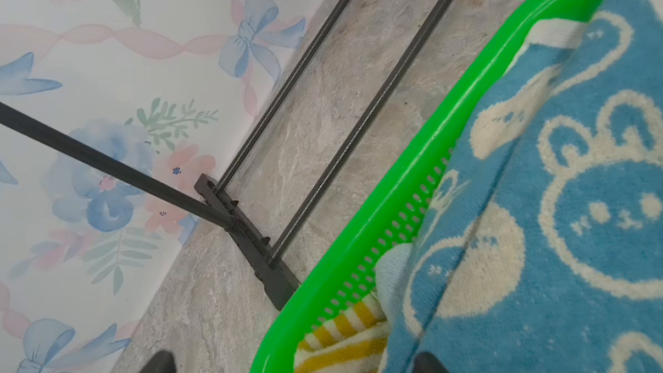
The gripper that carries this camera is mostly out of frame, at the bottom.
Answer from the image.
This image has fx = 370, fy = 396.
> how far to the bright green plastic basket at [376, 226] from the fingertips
157mm
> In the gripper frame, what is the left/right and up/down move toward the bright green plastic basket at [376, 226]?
50mm right and 62mm down
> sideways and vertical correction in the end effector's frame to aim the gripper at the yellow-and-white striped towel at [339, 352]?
24mm right and 118mm down
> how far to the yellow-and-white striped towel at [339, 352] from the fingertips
151mm
